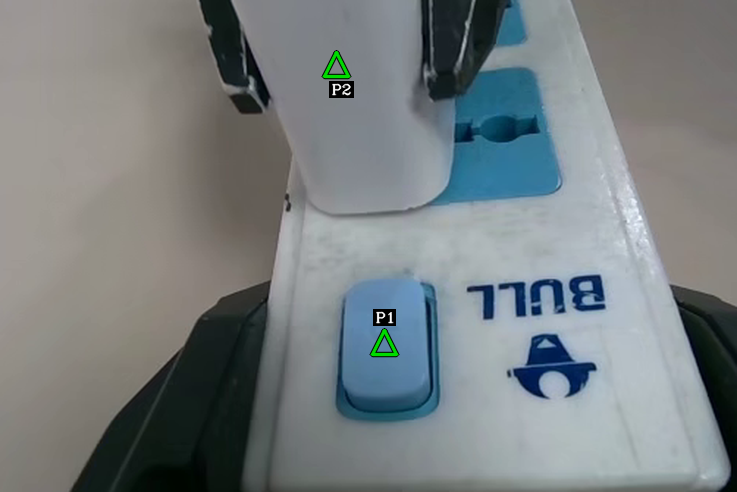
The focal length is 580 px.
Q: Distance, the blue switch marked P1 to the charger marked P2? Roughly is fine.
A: 35 mm
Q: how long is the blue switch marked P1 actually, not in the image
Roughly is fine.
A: 19 mm
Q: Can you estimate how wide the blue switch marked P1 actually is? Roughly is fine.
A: 13 mm
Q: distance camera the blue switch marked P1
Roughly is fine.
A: 75 mm
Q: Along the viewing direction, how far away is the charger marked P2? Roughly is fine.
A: 71 mm
